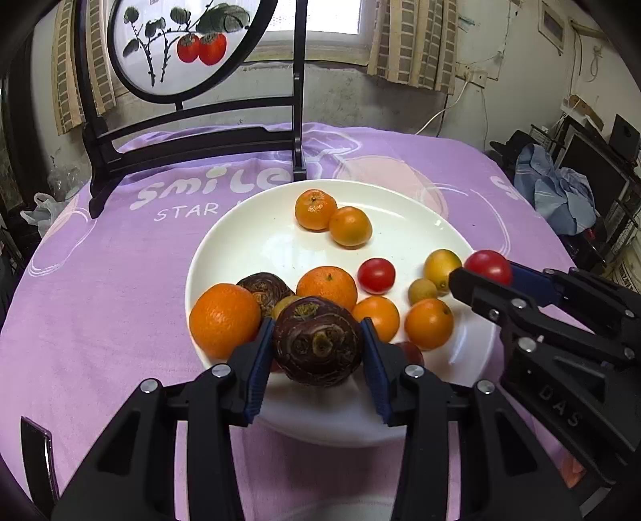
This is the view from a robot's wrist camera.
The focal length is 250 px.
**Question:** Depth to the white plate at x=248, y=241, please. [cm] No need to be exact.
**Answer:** 23cm

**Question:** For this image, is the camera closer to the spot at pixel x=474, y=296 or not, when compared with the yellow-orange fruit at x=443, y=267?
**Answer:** yes

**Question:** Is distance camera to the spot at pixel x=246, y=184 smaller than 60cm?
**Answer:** yes

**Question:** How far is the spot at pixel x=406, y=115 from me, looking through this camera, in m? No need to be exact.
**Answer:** 0.85m

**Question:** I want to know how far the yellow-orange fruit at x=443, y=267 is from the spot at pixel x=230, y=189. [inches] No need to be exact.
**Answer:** 10in

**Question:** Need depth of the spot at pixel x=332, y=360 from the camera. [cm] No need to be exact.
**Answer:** 10cm

